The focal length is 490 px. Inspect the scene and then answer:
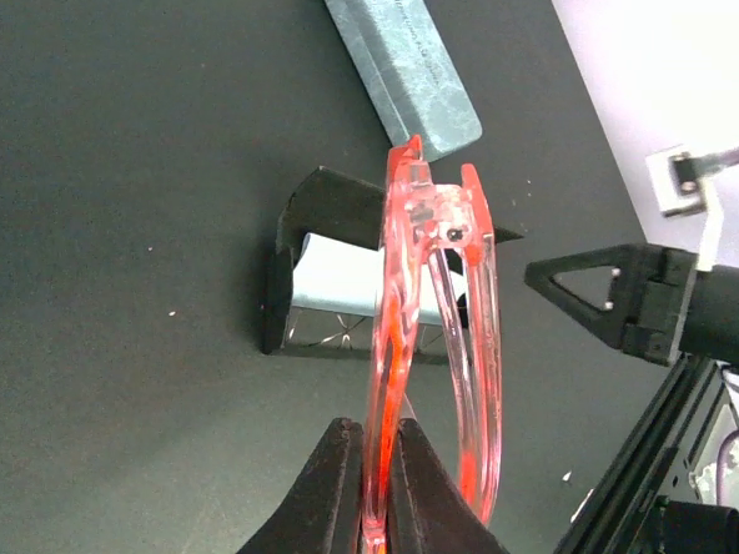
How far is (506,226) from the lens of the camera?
1.376 ft

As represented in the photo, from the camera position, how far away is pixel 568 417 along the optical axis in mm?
413

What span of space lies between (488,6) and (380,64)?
236 millimetres

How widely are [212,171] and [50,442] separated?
5.71 inches

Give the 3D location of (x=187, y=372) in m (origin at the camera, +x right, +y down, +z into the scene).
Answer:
(-0.085, 0.045, 0.230)

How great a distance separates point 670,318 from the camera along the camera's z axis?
264 millimetres

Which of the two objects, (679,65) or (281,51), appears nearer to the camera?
(281,51)

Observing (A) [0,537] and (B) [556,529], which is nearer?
(A) [0,537]

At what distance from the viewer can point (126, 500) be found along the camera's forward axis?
0.20 meters

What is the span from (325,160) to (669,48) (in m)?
0.48

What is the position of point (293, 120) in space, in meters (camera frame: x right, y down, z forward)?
(-0.047, -0.097, 0.302)

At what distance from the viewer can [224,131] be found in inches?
10.62

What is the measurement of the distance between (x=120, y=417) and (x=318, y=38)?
26.4 centimetres

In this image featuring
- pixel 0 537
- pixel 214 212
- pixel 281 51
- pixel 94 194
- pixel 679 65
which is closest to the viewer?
pixel 0 537

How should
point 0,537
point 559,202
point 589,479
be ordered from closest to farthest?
point 0,537, point 589,479, point 559,202

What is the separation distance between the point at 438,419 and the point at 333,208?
6.07 inches

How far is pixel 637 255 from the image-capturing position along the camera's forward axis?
0.942 ft

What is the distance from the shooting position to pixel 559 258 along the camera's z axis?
333mm

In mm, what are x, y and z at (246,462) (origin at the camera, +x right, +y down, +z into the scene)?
(-59, 89, 237)

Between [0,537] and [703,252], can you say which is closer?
[0,537]

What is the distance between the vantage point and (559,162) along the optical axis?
50.9 centimetres

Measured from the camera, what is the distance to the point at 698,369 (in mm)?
609

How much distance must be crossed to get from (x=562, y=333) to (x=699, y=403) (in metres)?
0.28
